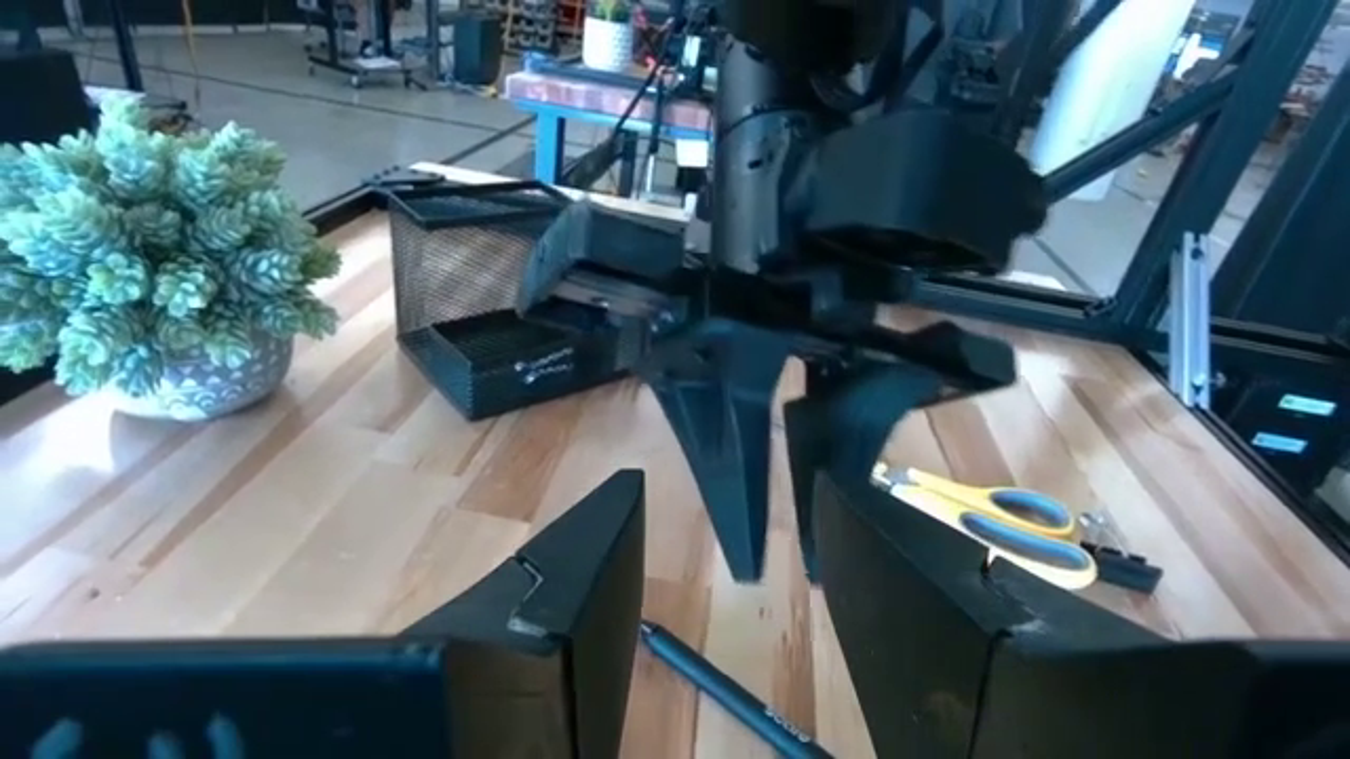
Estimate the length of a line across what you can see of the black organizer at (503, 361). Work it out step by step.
Real size ≈ 14.0 cm
Edges: (475, 186), (536, 401)
Size in the image = √((536 − 475)² + (401 − 186)²) = 223 px
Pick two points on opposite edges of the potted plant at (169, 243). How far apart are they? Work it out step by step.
Real size ≈ 13.1 cm
Edges: (169, 135), (169, 416)
Size in the image = 416 − 135 = 281 px
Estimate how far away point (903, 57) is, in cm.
23.0
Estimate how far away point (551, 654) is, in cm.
5.3
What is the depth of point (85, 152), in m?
0.290
